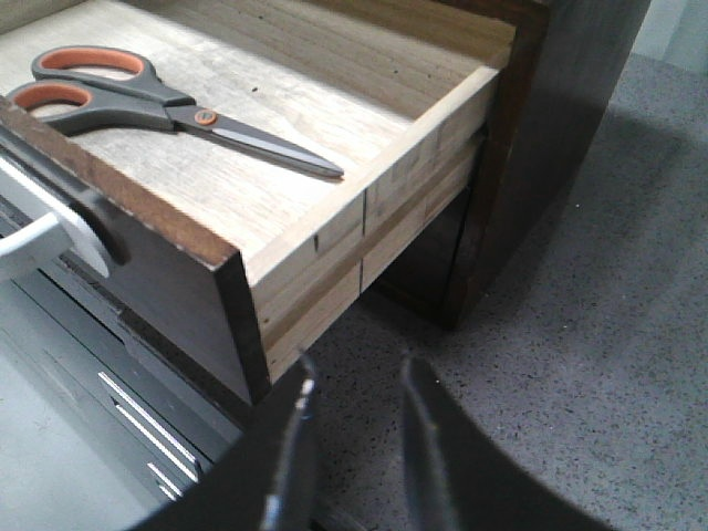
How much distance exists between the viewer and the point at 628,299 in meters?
0.374

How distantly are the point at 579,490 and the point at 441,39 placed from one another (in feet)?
0.882

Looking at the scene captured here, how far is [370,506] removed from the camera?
0.271 m

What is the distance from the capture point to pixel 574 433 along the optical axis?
30.3 centimetres

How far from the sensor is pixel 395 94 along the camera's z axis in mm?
306

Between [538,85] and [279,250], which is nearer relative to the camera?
[279,250]

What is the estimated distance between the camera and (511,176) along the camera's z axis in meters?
0.271

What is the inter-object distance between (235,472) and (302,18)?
1.132ft

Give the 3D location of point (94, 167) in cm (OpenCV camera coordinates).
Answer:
(-7.5, -2.5, 15.5)

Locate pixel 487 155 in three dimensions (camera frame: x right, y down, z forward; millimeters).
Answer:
(61, -46, 256)

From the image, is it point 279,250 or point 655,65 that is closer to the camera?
point 279,250

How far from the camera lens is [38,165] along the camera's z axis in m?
0.167

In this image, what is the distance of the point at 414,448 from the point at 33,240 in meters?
0.134

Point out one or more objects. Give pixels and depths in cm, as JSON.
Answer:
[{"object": "drawer", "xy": [365, 221], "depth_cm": 19.7}, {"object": "scissors", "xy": [166, 105], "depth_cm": 28.4}]

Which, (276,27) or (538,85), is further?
(276,27)

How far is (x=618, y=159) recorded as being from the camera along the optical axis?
0.490 m

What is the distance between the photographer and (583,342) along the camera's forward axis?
0.346 metres

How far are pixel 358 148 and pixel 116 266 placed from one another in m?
0.139
